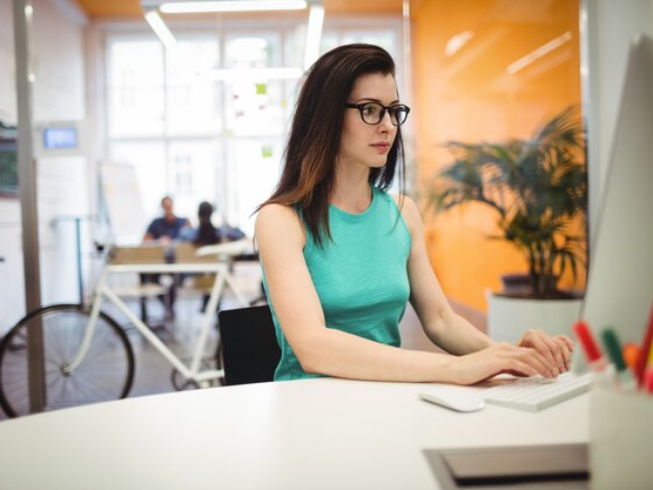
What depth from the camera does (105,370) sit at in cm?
316

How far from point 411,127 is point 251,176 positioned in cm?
173

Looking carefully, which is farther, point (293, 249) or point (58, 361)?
point (58, 361)

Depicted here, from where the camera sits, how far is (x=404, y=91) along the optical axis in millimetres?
4195

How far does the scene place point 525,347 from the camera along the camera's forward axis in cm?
106

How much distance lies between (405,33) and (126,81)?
6.30ft

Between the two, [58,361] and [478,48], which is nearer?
[58,361]

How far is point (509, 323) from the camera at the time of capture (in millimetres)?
3386

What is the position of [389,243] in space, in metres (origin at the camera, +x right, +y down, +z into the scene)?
(0.14, 0.00, 1.36)

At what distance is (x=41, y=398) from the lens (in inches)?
121

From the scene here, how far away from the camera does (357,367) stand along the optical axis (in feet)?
3.28

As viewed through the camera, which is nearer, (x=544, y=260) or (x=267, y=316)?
(x=267, y=316)

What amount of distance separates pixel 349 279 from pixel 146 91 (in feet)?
8.82

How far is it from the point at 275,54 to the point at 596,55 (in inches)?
76.9

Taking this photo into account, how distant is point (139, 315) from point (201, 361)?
1.48 ft

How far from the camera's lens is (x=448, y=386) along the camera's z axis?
3.14ft

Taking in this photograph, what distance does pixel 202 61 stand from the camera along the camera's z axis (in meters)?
3.66

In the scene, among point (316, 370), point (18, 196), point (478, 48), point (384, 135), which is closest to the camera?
point (316, 370)

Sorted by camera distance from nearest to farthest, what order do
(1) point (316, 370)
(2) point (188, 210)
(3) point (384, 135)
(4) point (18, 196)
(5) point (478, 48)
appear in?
1. (1) point (316, 370)
2. (3) point (384, 135)
3. (4) point (18, 196)
4. (2) point (188, 210)
5. (5) point (478, 48)

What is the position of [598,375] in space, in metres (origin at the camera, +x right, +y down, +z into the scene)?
(0.23, 0.11, 0.52)

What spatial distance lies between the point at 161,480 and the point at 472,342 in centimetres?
80

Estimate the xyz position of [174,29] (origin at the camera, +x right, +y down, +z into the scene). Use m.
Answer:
(-0.93, -1.31, 3.64)

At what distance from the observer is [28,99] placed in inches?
119
